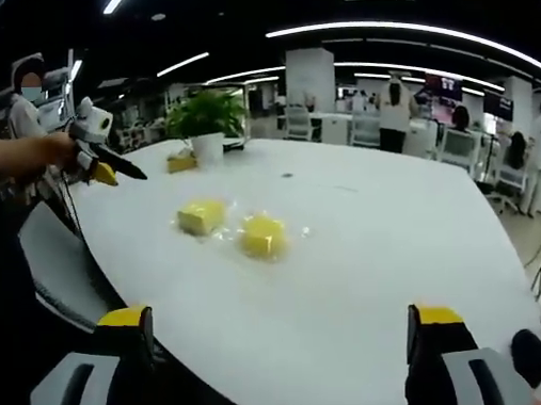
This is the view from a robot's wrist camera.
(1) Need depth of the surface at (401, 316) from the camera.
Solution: I'd estimate 22.7 cm.
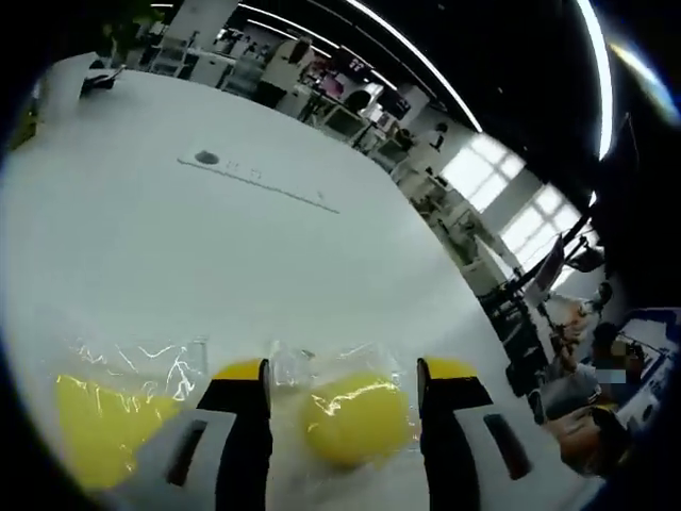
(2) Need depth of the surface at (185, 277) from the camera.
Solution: I'd estimate 15.5 cm.
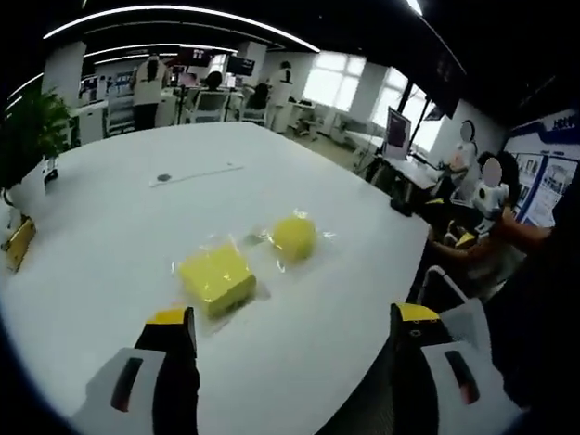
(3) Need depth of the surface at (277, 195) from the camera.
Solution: I'd estimate 50.1 cm.
